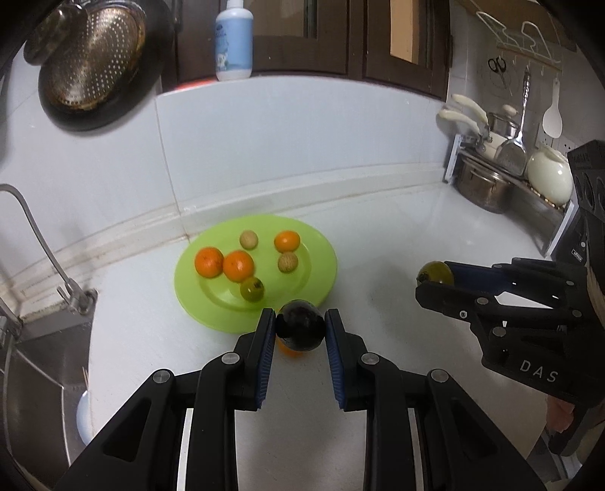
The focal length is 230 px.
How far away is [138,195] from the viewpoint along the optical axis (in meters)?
0.298

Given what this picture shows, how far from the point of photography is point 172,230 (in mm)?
350

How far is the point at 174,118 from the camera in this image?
25.5cm

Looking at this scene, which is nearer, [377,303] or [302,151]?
[377,303]

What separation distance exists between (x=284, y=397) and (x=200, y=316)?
0.404 feet

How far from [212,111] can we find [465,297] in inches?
14.31

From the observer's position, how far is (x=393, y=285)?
0.292 m

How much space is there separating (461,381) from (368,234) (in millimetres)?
268

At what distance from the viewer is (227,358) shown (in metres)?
0.076

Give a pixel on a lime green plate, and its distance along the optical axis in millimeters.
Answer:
(318, 242), 330 millimeters

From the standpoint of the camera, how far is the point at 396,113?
0.400 metres

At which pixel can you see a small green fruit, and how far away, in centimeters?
[252,289], 25.2 centimeters

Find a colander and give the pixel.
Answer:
(91, 57)

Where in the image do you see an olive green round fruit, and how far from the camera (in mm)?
[435,273], 139 mm

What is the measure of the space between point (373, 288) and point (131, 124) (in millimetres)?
413

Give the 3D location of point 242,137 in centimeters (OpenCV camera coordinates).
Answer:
(-8.9, -18.7, 32.2)

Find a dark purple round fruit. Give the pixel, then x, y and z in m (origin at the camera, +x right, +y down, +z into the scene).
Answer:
(301,331), at (0.001, 0.035, 0.105)

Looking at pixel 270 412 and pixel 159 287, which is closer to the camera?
pixel 270 412

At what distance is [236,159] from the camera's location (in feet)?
1.123

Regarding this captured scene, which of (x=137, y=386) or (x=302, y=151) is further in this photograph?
(x=302, y=151)

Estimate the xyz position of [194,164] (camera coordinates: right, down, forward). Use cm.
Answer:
(-16.3, -14.3, 31.4)

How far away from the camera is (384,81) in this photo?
39.9cm

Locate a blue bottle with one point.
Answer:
[235, 42]
